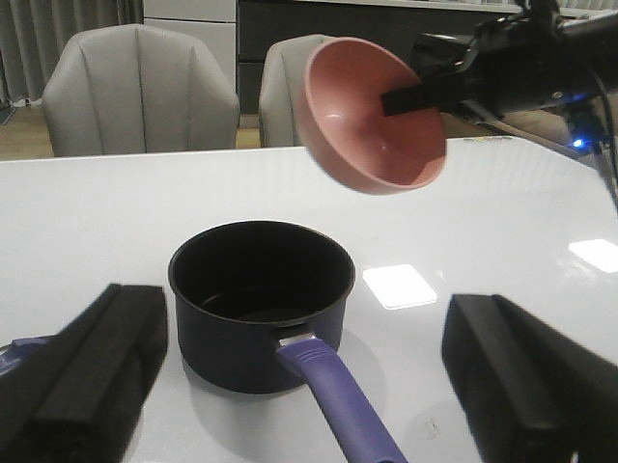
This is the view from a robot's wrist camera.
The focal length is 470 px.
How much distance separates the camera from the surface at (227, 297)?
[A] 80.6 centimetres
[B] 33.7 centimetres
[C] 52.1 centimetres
C
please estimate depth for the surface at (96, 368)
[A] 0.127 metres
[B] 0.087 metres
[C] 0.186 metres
B
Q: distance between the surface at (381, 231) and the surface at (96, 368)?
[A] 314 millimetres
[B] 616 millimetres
B
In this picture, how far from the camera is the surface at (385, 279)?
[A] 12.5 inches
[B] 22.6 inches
B
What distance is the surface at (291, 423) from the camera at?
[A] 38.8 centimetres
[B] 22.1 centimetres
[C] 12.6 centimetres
A
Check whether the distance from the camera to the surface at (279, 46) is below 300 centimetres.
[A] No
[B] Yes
B
